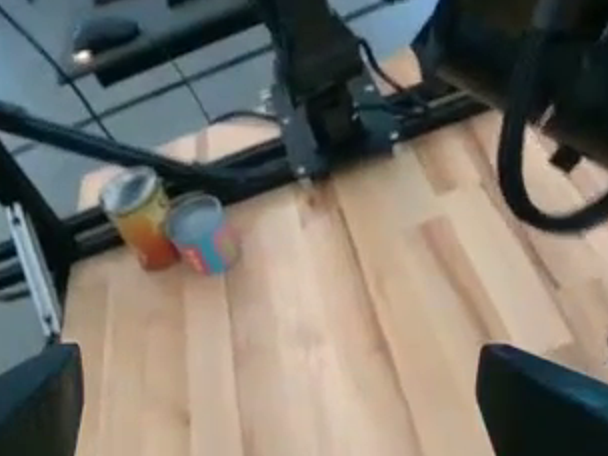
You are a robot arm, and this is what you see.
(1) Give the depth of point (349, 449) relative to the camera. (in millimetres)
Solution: 503 mm
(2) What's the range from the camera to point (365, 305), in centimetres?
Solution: 60.0 cm
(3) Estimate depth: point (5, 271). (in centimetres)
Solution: 78.9 cm
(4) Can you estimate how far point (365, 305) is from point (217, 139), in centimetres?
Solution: 36.7 cm
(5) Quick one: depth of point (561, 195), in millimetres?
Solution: 629 mm
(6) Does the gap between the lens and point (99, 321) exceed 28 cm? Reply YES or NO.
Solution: YES
